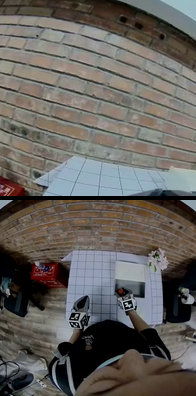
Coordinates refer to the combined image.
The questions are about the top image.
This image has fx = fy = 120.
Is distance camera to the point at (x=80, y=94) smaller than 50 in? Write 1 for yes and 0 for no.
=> 1
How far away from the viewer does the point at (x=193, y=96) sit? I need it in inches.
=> 18.3 in.
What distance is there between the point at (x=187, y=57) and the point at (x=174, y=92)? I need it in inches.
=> 8.1 in.
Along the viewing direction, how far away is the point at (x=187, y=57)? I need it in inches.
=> 19.4 in.
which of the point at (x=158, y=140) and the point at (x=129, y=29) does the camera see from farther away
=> The point at (x=129, y=29).
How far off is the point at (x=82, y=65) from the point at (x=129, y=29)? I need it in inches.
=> 10.1 in.
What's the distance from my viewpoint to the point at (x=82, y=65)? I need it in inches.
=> 21.3 in.
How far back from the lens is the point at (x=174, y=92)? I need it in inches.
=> 18.9 in.
